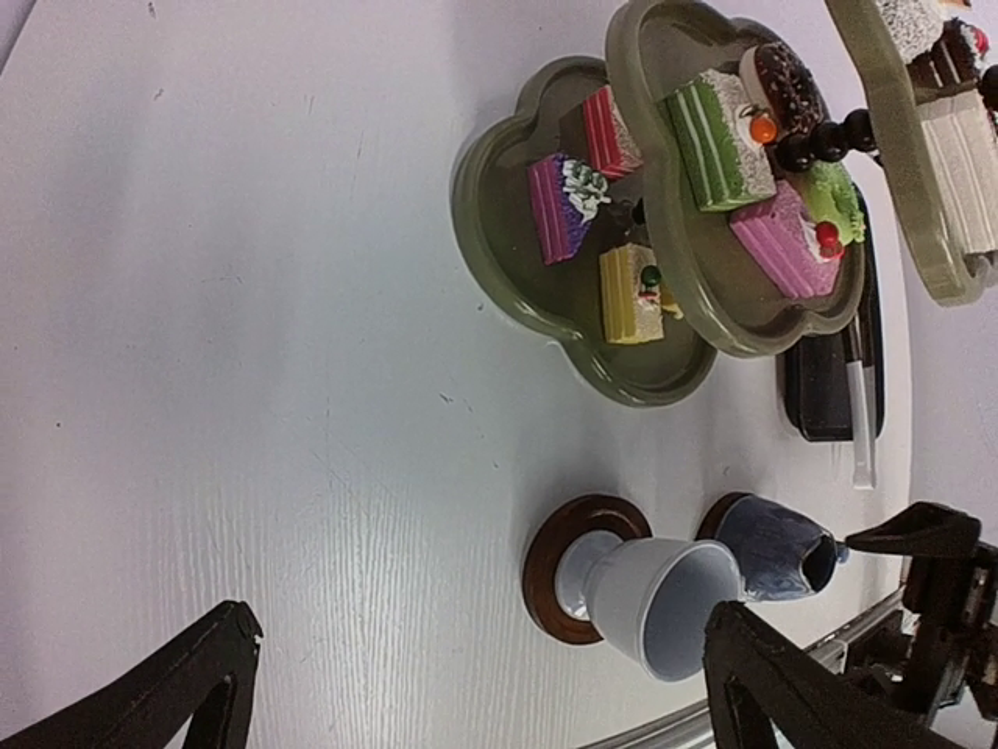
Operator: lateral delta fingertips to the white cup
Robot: right by 0.088 m
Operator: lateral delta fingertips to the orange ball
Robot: right by 0.131 m
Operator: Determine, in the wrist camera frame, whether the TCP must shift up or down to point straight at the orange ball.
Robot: up
